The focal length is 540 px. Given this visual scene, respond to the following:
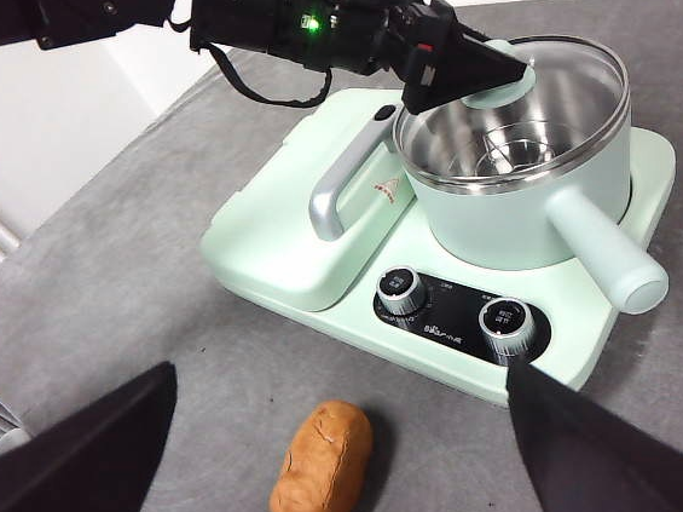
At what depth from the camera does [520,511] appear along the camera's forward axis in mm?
347

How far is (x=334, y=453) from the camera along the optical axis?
14.65 inches

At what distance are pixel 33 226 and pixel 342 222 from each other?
1.261 meters

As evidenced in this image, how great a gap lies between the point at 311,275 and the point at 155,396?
1.076ft

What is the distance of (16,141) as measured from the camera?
1340mm

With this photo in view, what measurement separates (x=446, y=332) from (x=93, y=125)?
1.389m

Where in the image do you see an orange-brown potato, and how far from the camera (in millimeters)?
(323, 466), 368 millimeters

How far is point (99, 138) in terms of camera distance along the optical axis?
1.505 meters

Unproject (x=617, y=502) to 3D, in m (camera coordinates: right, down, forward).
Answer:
(0.041, 0.037, 0.082)

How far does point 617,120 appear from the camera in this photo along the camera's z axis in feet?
1.094

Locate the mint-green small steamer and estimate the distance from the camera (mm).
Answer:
[513, 212], 354 mm

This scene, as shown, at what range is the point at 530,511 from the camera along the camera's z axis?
34.5cm

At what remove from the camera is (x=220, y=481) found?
1.465 feet

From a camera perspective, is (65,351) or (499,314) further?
(65,351)

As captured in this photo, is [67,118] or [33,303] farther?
[67,118]

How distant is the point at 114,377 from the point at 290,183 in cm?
27.8

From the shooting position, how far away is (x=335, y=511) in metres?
0.364

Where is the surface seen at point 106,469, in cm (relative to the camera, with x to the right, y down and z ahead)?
(-4.0, 3.6, 9.3)

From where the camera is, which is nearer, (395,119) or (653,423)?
(653,423)
